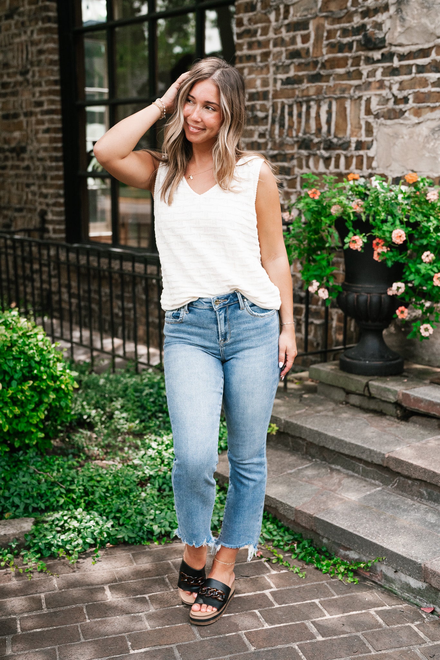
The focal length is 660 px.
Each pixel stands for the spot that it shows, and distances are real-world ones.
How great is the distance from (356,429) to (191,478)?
1528 mm

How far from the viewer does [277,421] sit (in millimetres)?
3861

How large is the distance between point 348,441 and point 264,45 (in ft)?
10.4

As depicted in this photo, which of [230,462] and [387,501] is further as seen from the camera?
[387,501]

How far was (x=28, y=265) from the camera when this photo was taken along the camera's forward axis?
778 centimetres

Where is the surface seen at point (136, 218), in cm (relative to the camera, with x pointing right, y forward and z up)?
(-85, 676, 114)

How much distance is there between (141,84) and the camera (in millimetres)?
6480

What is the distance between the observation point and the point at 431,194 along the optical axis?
3635 mm

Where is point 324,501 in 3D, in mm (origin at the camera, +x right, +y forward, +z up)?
(501, 3180, -823)

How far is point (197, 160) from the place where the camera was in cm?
241

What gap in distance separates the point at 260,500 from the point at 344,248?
1879 millimetres

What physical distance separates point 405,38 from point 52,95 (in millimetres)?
4235

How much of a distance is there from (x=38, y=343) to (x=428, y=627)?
8.16ft

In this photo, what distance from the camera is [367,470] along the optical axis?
11.1ft

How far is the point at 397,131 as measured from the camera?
4.27 metres

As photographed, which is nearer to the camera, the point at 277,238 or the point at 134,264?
the point at 277,238

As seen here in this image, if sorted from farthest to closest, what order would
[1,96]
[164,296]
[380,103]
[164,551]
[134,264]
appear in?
[1,96], [134,264], [380,103], [164,551], [164,296]

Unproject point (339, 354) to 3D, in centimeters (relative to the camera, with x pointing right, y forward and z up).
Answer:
(89, 490, -18)

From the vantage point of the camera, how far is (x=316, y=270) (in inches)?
162

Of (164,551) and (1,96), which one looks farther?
(1,96)

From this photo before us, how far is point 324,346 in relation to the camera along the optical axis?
475 cm

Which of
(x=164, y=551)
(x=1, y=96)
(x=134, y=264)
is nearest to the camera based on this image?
(x=164, y=551)

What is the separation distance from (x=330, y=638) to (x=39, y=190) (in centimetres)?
621
